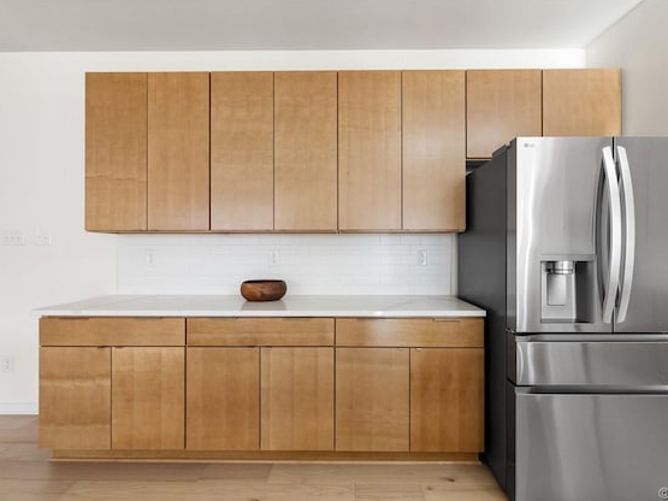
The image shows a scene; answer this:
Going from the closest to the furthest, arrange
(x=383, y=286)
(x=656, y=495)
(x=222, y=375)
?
(x=656, y=495), (x=222, y=375), (x=383, y=286)

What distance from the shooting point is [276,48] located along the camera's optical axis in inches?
131

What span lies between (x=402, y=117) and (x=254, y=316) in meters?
1.53

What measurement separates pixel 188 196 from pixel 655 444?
2857mm

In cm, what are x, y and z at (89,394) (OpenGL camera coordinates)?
(-136, -80, -261)

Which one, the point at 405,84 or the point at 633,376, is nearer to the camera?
the point at 633,376

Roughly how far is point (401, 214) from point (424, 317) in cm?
71

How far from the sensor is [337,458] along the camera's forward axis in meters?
2.66

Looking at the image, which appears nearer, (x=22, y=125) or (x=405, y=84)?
(x=405, y=84)

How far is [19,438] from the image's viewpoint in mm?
3056

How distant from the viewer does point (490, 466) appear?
8.20ft

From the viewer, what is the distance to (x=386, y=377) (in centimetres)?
255

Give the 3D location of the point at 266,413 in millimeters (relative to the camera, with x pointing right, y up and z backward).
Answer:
(-375, -912, -2586)

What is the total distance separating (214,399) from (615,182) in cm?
230

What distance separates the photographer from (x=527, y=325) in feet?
6.89

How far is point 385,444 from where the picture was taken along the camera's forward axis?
2.56 m

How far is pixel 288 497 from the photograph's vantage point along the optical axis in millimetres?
2304

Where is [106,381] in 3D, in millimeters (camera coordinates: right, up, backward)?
(-1270, -730, -2616)

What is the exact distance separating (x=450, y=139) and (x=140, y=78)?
2029 mm

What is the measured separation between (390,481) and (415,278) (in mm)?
1373

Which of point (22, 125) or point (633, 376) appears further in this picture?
point (22, 125)

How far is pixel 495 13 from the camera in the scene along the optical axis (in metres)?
2.85

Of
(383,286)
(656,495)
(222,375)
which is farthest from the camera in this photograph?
(383,286)
